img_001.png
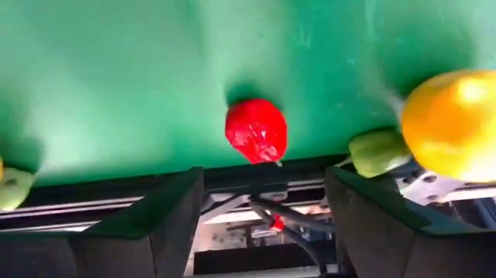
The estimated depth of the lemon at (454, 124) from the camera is 4.3 inches.
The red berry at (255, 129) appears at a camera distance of 5.1 inches.
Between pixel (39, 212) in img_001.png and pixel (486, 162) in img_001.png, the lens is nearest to pixel (486, 162) in img_001.png.
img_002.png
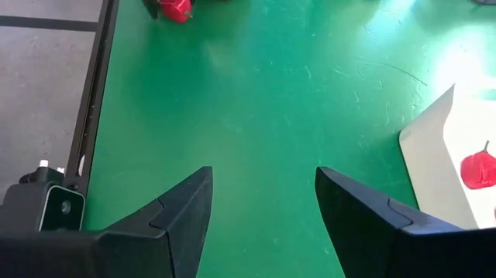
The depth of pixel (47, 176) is 7.0 inches.
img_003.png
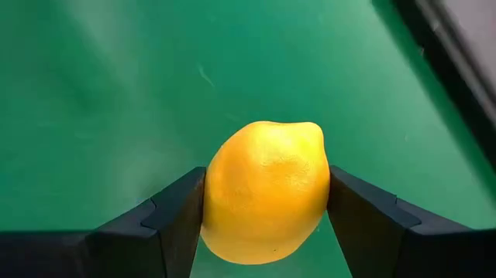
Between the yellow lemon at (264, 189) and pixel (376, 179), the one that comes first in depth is the yellow lemon at (264, 189).
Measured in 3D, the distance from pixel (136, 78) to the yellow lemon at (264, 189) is 5.4 inches.
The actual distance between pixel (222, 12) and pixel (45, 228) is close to 7.6 inches.
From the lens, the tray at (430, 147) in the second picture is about 9.1 inches away.
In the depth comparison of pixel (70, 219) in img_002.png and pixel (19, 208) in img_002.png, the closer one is pixel (19, 208) in img_002.png.
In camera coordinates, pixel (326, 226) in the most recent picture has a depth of 6.7 inches.
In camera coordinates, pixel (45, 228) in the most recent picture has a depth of 6.1 inches.
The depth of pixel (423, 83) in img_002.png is 12.6 inches.
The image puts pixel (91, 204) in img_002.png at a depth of 8.4 inches.
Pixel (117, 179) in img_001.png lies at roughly 8.4 inches from the camera.
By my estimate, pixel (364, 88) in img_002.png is 12.0 inches from the camera.
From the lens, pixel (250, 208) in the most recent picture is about 3.6 inches away.
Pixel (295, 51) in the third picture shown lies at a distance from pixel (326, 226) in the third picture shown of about 5.2 inches.
